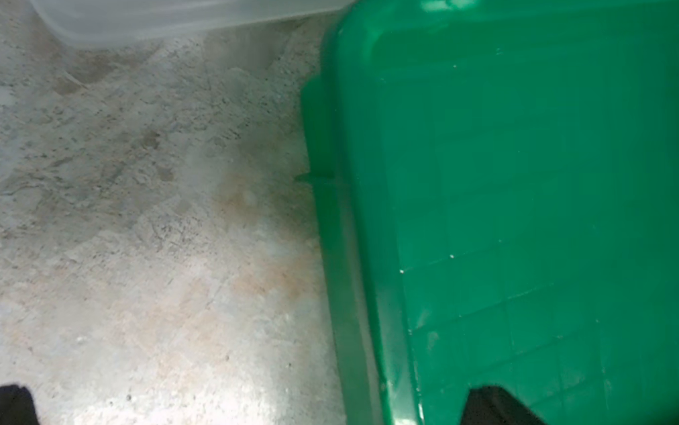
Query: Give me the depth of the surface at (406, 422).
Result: Looks like 14.6 cm.
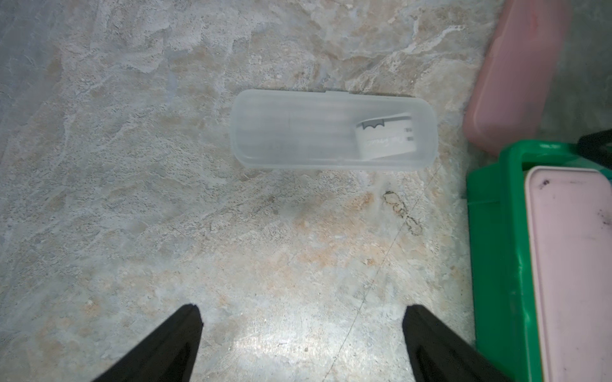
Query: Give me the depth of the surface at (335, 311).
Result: Looks like 21.5 cm.
